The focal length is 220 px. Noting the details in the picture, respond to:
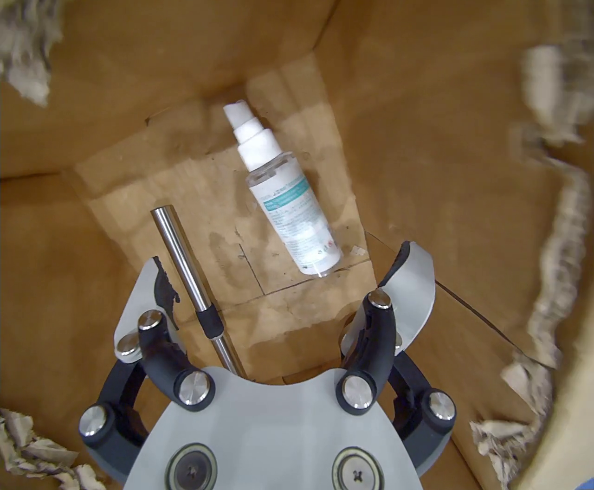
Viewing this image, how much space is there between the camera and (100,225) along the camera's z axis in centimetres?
19.3

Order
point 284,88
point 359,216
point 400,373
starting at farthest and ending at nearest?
point 359,216, point 284,88, point 400,373

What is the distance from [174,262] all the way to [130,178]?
0.262 ft

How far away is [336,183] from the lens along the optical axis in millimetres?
189

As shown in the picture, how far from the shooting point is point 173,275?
0.710ft

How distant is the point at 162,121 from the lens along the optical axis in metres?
0.167

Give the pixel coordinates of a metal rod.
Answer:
[185, 260]

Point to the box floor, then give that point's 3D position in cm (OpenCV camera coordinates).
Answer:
(139,195), at (-11.8, -3.4, 18.4)

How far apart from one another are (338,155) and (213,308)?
183mm

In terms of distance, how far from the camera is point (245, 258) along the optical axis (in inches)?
8.25

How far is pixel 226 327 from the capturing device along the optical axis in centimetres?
23.8

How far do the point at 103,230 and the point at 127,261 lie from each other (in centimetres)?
3.4

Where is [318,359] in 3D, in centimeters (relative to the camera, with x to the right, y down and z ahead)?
(4.1, 14.6, 26.1)

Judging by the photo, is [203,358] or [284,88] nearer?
[284,88]

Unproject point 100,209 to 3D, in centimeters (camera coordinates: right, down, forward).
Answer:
(-15.5, -2.3, 18.8)

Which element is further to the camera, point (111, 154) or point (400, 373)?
point (111, 154)

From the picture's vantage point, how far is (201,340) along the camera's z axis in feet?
0.797

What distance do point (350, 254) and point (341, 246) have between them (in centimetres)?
1.3

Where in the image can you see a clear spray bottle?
[283, 195]

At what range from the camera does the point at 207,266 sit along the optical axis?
21.2 centimetres
